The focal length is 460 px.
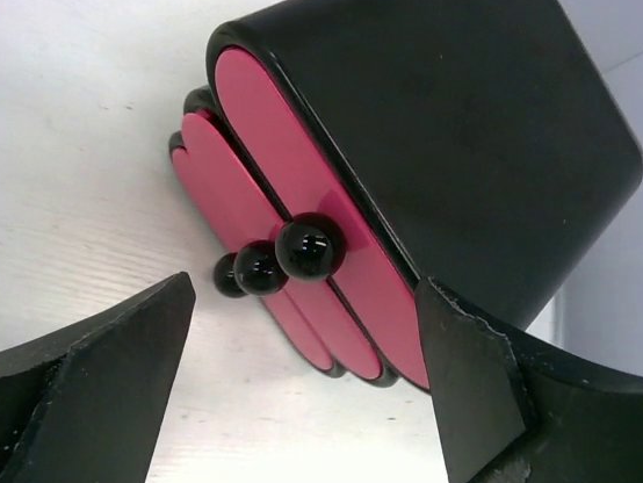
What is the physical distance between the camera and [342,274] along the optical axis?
0.712 ft

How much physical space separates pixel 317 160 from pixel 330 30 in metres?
0.05

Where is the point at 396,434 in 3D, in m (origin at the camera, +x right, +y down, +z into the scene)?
(0.062, 0.159, 0.375)

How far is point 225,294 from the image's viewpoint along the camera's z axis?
0.30 metres

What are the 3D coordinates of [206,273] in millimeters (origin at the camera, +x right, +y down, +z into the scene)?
(-83, 23, 327)

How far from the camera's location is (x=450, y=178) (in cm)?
19.7

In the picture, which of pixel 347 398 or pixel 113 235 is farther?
pixel 347 398

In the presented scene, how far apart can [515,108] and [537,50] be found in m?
0.04

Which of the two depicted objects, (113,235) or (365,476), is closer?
(113,235)

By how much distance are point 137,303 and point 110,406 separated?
0.03m

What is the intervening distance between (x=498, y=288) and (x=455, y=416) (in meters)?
0.11

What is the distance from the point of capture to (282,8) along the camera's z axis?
0.19 metres

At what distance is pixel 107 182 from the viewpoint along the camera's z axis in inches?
12.11

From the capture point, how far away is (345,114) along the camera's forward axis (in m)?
0.18

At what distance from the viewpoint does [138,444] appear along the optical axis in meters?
0.11

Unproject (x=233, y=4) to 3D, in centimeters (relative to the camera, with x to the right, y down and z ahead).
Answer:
(-7.3, -19.8, 37.4)

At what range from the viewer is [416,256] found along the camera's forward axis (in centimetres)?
18.2

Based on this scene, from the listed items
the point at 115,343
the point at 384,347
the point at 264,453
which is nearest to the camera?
the point at 115,343

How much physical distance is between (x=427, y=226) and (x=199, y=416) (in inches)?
8.48

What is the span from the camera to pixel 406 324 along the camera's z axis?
200mm

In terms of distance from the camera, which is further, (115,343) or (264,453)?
(264,453)

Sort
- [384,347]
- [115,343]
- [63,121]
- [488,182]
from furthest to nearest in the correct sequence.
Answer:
[63,121]
[384,347]
[488,182]
[115,343]

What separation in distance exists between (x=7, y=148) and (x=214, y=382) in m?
0.20
